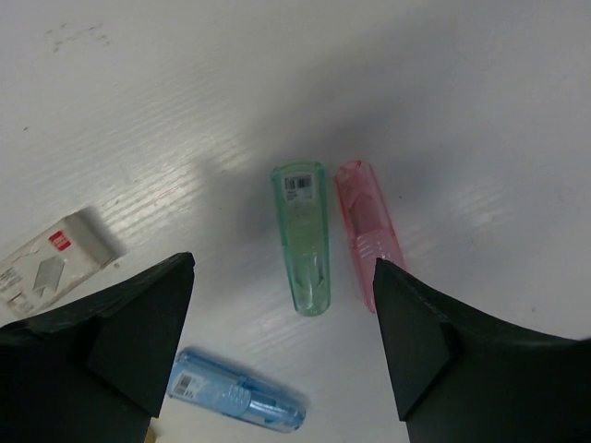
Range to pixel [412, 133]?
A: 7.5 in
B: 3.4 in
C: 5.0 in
A
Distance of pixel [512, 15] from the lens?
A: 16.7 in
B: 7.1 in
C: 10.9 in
B
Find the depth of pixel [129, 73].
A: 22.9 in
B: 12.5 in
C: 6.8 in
C
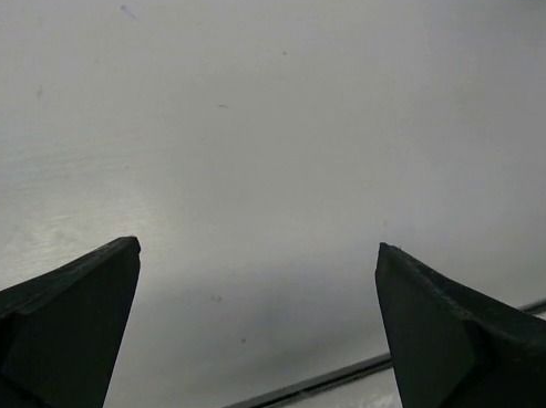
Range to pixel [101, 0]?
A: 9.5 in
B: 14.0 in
B
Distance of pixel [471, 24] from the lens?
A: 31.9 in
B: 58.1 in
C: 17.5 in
C
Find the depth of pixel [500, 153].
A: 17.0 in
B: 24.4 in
A
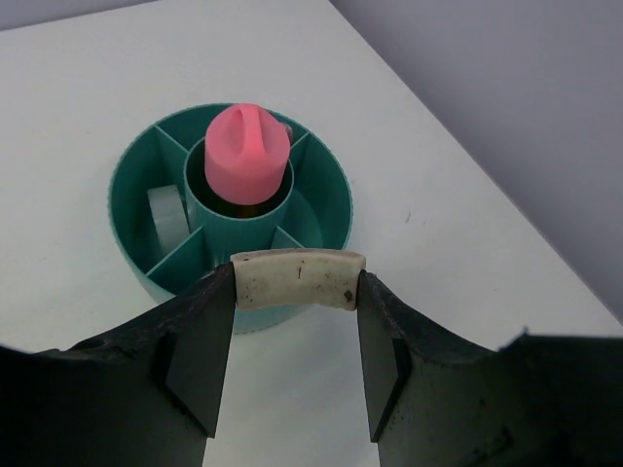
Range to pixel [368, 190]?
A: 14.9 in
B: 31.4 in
A
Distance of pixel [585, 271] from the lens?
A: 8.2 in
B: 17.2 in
B
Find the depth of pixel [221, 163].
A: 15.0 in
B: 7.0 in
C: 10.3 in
B
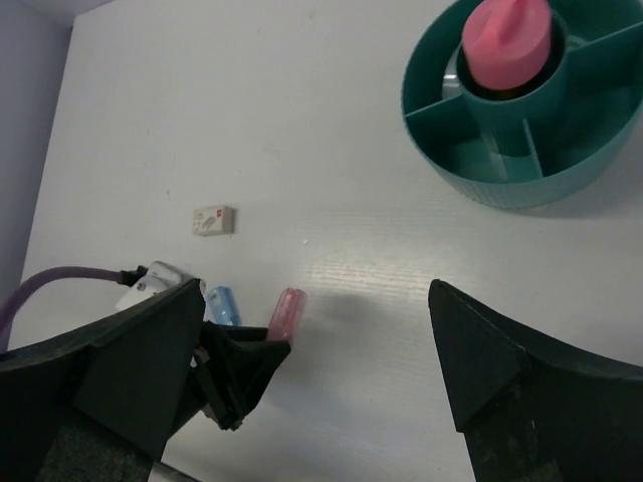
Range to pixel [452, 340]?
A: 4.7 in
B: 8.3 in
A
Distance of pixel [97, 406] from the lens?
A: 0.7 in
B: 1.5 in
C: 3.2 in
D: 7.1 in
C
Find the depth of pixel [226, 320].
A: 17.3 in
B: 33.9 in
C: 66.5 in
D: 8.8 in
A
